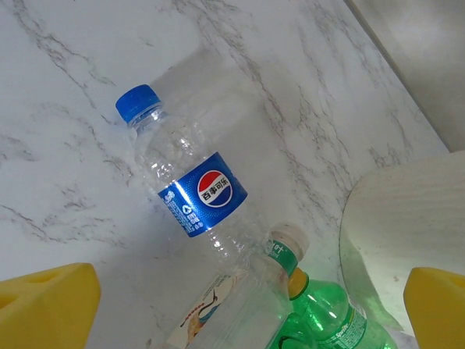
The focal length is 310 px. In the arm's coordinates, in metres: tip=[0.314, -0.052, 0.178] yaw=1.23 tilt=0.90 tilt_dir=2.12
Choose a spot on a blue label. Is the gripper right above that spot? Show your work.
Blue label: at (208, 193)
Where the gripper would land: (112, 248)
Gap right in the picture ≈ 0.047 m
Gap up in the picture ≈ 0.041 m
Picture right, in the arm's axes = (cos(yaw), sin(yaw)) = (cos(1.23), sin(1.23)) = (0.334, 0.942)
Picture up, in the arm's axes = (-sin(yaw), cos(yaw)) = (-0.942, 0.334)
Move = gap right × picture right + gap up × picture up = 0.047 × (0.334, 0.942) + 0.041 × (-0.942, 0.334) = (-0.023, 0.058) m
New position = tip + move = (0.314, -0.052) + (-0.023, 0.058) = (0.291, 0.006) m
Length of the move = √((-0.023)² + 0.058²) = 0.062 m
Lined up (within 0.02 m)? 0.062 ≥ 0.02, so no
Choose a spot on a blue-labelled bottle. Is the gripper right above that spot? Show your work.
Blue-labelled bottle: at (188, 173)
Where the gripper would land: (112, 248)
Gap right in the picture ≈ 0.033 m
Gap up in the picture ≈ 0.054 m
Picture right, in the arm's axes = (cos(yaw), sin(yaw)) = (cos(1.23), sin(1.23)) = (0.334, 0.942)
Picture up, in the arm's axes = (-sin(yaw), cos(yaw)) = (-0.942, 0.334)
Move = gap right × picture right + gap up × picture up = 0.033 × (0.334, 0.942) + 0.054 × (-0.942, 0.334) = (-0.040, 0.049) m
New position = tip + move = (0.314, -0.052) + (-0.040, 0.049) = (0.274, -0.003) m
Length of the move = √((-0.040)² + 0.049²) = 0.063 m
Lined up (within 0.02 m)? 0.063 ≥ 0.02, so no
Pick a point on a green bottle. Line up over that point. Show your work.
Green bottle: at (364, 347)
Where the gripper would land: (112, 248)
Gap right in the picture ≈ 0.227 m
Gap up in the picture ≈ -0.101 m
Picture right, in the arm's axes = (cos(yaw), sin(yaw)) = (cos(1.23), sin(1.23)) = (0.334, 0.942)
Picture up, in the arm's axes = (-sin(yaw), cos(yaw)) = (-0.942, 0.334)
Move = gap right × picture right + gap up × picture up = 0.227 × (0.334, 0.942) + (-0.101) × (-0.942, 0.334) = (0.171, 0.180) m
New position = tip + move = (0.314, -0.052) + (0.171, 0.180) = (0.485, 0.128) m
Length of the move = √(0.171² + 0.180²) = 0.248 m
Lined up before the move (within 0.02 m)? 0.248 ≥ 0.02, so no
